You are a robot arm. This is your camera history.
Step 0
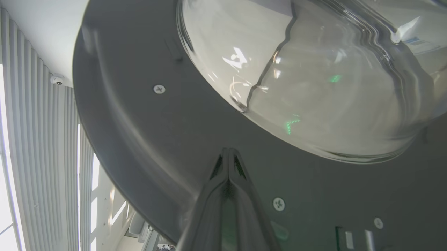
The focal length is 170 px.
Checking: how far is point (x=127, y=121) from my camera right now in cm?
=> 10.9
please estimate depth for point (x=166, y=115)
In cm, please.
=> 11.4
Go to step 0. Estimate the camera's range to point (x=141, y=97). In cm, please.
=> 11.3
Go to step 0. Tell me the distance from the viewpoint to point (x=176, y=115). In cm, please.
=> 11.6
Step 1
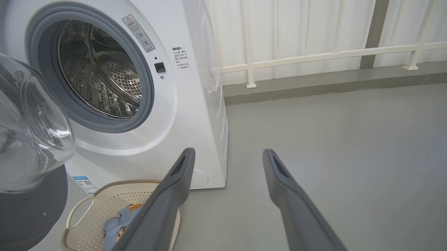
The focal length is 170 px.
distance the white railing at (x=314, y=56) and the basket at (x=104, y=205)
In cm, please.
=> 132.0
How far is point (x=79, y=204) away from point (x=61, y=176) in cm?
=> 13.7
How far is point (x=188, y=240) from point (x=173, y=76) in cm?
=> 45.1
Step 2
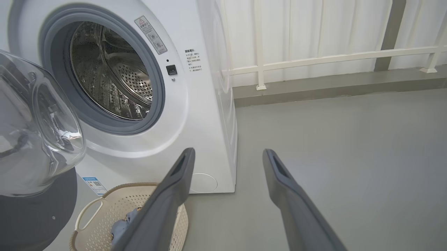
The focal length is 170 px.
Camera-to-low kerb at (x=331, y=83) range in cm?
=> 110.6
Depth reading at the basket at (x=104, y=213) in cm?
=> 51.1
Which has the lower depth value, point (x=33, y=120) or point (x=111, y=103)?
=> point (x=33, y=120)
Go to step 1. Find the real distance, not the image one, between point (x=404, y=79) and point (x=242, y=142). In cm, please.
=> 110.9
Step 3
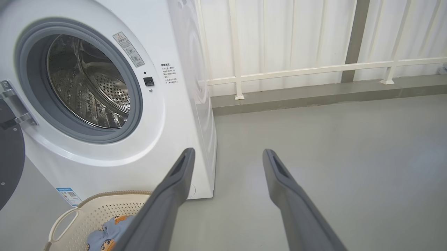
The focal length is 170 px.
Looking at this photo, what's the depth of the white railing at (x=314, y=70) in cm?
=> 116.7
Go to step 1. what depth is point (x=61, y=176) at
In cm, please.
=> 39.3
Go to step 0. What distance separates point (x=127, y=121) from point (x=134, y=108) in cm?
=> 0.9
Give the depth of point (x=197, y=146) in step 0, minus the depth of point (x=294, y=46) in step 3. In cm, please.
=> -100.8
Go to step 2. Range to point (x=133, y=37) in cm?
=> 36.4
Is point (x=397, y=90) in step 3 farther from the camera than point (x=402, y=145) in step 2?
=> Yes.
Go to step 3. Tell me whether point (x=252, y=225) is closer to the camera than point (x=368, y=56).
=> Yes.
